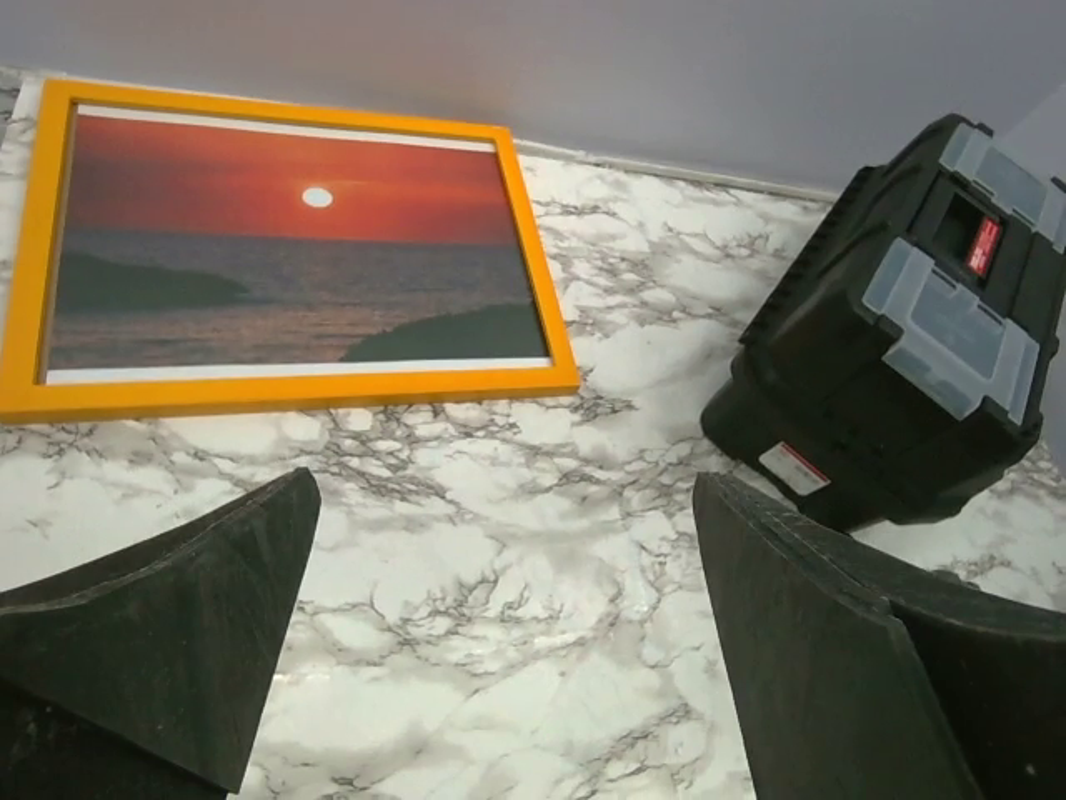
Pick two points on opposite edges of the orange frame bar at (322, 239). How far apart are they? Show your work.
True size ≈ 43.7 cm
Opposite edges: (17, 252), (536, 231)
Size in the image = sqrt((536 - 17)^2 + (252 - 231)^2) = 519 px
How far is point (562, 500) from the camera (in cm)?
55.0
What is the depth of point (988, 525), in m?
0.692
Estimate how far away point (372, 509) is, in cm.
49.7
